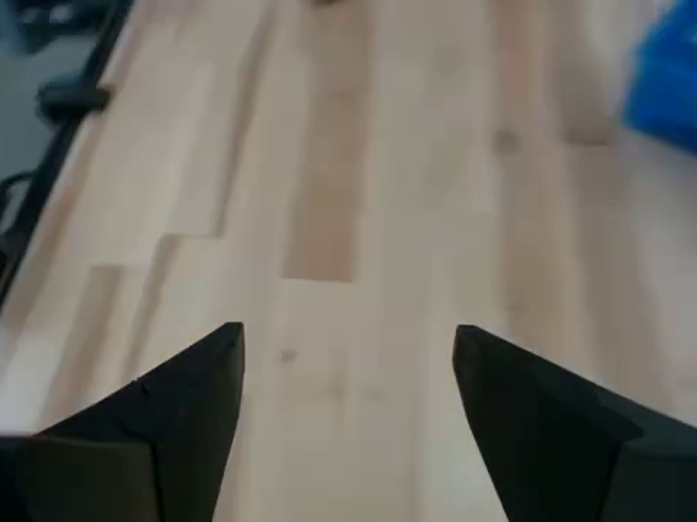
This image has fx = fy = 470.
Of the spot at (186, 32) and the spot at (278, 454), the more remote from the camera is the spot at (186, 32).
The 3D distance between the spot at (384, 116) and the spot at (561, 357) comes to 8 inches.
In this image, the depth of the spot at (182, 347) is roughly 11 inches.
